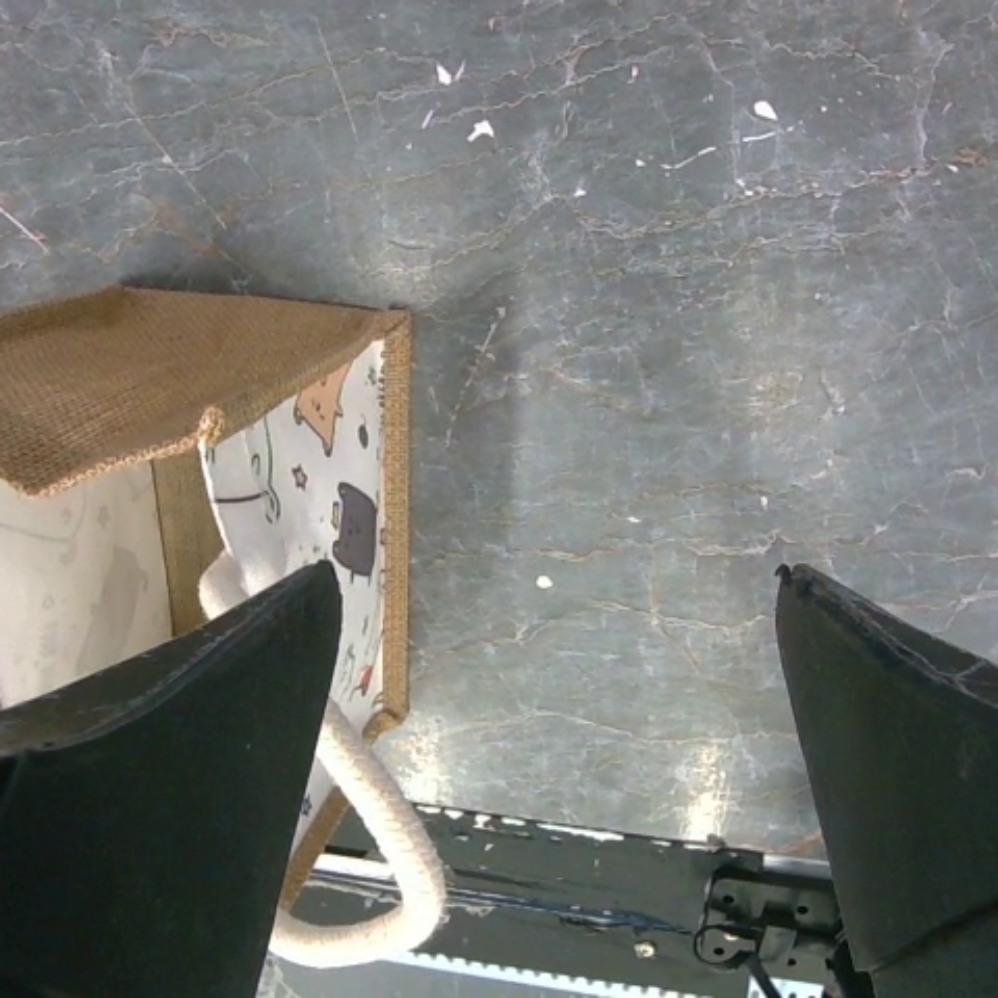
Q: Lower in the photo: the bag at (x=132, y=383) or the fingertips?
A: the fingertips
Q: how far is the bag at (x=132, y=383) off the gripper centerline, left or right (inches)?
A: 6.3in to the left
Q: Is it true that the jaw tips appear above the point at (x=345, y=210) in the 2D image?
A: no
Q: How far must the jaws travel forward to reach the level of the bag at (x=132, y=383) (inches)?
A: 5.7in
